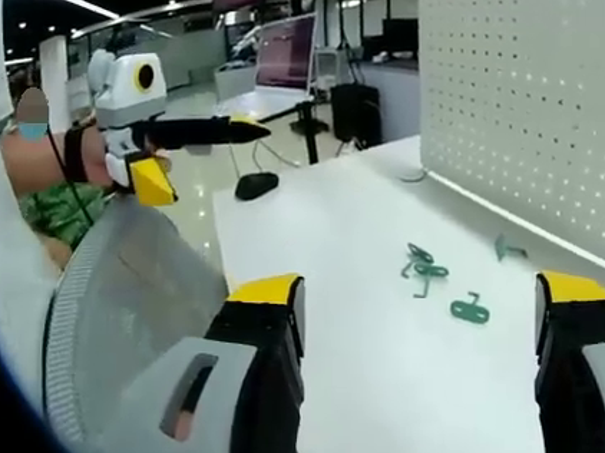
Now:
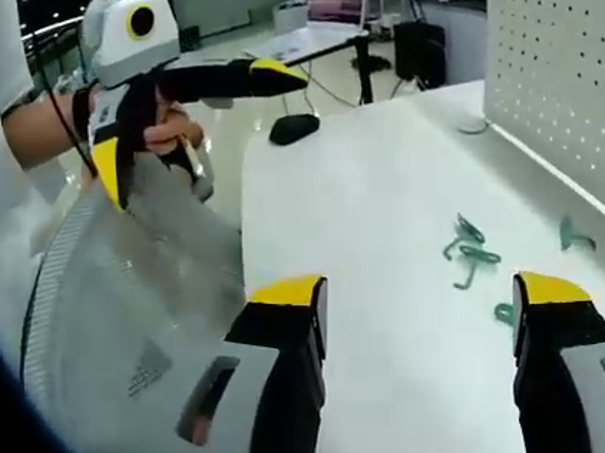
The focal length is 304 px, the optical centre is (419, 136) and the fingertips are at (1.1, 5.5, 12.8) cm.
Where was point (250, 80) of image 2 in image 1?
[229, 132]
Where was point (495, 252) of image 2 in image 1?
[444, 267]
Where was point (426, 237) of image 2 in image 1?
[383, 263]
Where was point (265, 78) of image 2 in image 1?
[242, 130]
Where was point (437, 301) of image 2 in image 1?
[401, 309]
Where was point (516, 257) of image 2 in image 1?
[460, 270]
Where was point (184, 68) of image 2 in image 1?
[173, 120]
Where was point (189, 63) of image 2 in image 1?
[176, 117]
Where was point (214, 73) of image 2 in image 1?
[199, 125]
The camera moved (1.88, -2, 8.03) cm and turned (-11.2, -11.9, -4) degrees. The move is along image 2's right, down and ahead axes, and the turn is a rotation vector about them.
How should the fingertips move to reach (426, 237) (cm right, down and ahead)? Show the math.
In image 1: (383, 263)
Lens distortion: too large to triangulate
Depth by eye ≈ 32.2 cm
Right of the camera ≈ 0.8 cm
Down from the camera ≈ 11.1 cm
Offset = (right, down, depth) - fingertips = (0.8, 11.1, 32.2) - (1.1, 5.5, 12.8) = (-0.3, 5.6, 19.4) cm
Between the fingers? no
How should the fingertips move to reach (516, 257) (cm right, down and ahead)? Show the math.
In image 1: (460, 270)
Lens distortion: significant, but it mostly cancels in the depth
Without the rotation = (460, 270) rotated by (11.2, 11.9, 4) degrees = (515, 213)
Parallax in y = 213 - 257 = -44 px
Pixels from centre = 213 - 136 = 77 px
Depth = (focal length * move down - pixels from centre * move ahead) / parallax = (304 * (-2) - 77 * 8.03) / (-44) = (-608 - 618.31) / (-44) = -1226.31 / (-44) = 27.9 cm
Right of the camera ≈ 9.9 cm
Down from the camera ≈ 12.3 cm
Offset = (right, down, depth) - fingertips = (9.9, 12.3, 27.9) - (1.1, 5.5, 12.8) = (8.8, 6.8, 15.1) cm
Between the fingers? no
